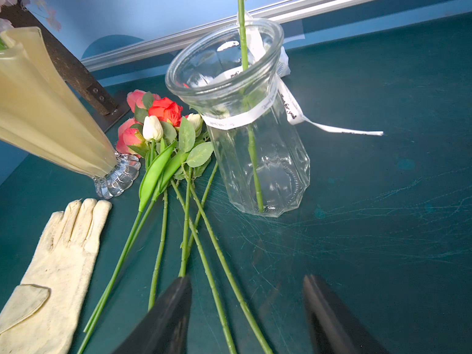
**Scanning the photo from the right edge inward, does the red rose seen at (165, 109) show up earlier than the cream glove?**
yes

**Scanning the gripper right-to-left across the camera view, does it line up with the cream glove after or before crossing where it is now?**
after

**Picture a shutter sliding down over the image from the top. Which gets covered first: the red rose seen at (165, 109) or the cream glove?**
the red rose

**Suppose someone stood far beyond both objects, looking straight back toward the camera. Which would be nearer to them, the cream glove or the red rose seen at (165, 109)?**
the red rose

